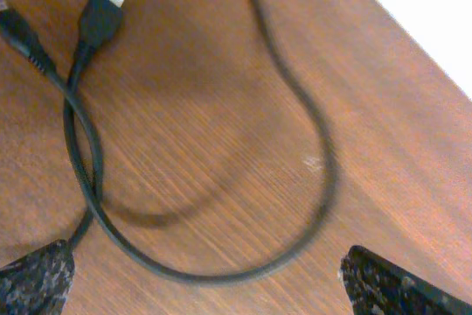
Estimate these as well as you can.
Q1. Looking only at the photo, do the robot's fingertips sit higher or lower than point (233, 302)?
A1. The robot's fingertips are higher in the photo.

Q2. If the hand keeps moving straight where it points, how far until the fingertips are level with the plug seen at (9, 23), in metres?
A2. Approximately 0.116 metres.

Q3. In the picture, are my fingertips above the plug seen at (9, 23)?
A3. No.

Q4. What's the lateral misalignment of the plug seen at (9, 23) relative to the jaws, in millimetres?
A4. 123 millimetres to the left or so.

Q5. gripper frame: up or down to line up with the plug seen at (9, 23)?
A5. Shift up.

